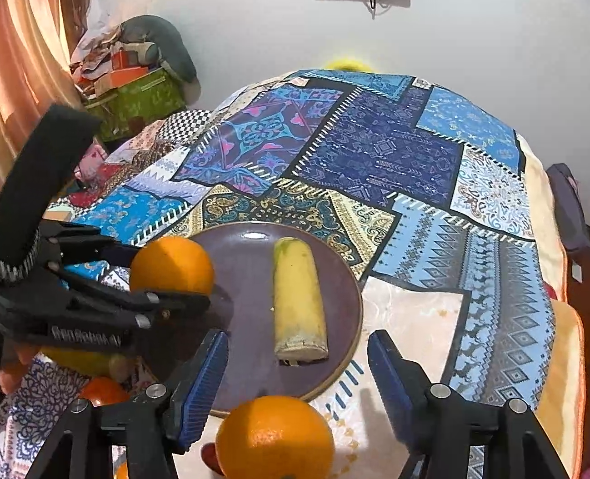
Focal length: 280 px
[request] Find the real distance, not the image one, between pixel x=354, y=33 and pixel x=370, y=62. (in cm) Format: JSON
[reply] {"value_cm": 15.5}
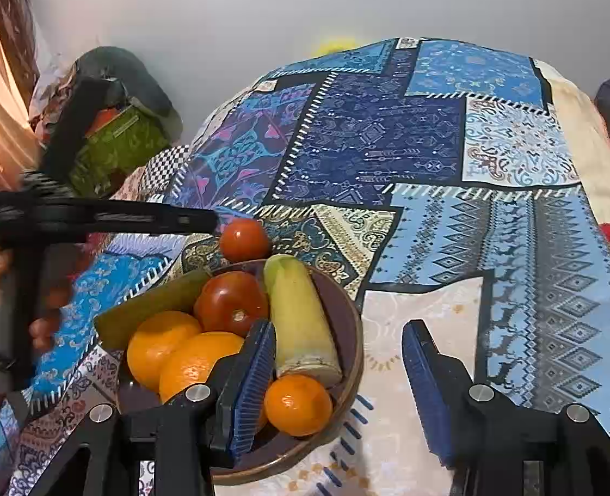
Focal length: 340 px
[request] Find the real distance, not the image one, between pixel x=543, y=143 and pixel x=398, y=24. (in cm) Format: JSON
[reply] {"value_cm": 101.9}
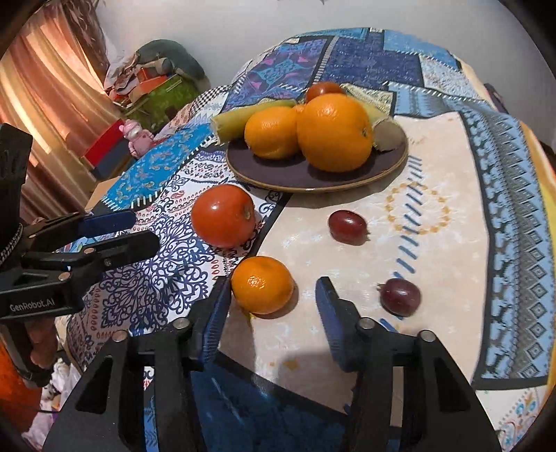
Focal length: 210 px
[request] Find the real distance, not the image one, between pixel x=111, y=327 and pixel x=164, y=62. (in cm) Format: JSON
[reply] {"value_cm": 169.0}
